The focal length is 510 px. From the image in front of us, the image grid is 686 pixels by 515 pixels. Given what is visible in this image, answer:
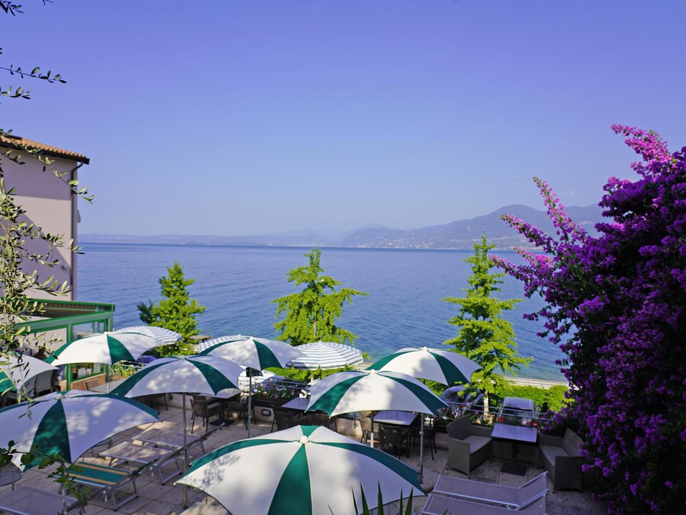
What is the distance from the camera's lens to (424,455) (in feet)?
35.8

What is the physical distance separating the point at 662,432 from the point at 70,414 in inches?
293

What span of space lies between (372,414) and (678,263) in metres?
6.18

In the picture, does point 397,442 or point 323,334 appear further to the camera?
point 323,334

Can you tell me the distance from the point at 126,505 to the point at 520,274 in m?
7.71

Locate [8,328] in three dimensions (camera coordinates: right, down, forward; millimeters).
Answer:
(-1845, 391, 2830)

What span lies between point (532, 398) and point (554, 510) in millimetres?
14247

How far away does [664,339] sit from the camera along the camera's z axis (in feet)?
21.8

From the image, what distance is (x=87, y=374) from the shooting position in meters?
16.1

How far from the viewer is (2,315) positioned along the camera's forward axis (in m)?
3.08

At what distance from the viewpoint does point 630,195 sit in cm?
786

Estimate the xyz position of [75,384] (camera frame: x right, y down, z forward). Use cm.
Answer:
(-776, 368, 1486)

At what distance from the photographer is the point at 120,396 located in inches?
298

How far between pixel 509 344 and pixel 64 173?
1639cm

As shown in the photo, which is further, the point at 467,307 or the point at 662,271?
the point at 467,307

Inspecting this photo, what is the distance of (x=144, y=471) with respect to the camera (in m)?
9.64

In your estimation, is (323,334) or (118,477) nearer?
(118,477)

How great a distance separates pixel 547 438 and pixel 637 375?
419 centimetres

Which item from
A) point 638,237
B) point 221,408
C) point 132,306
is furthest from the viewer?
point 132,306

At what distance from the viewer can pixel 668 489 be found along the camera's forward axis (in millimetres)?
6360

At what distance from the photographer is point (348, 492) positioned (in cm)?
484

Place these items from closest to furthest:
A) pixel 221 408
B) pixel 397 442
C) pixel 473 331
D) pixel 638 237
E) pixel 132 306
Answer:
pixel 638 237, pixel 397 442, pixel 221 408, pixel 473 331, pixel 132 306

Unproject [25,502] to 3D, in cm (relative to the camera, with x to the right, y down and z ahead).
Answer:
(-450, 348, 727)
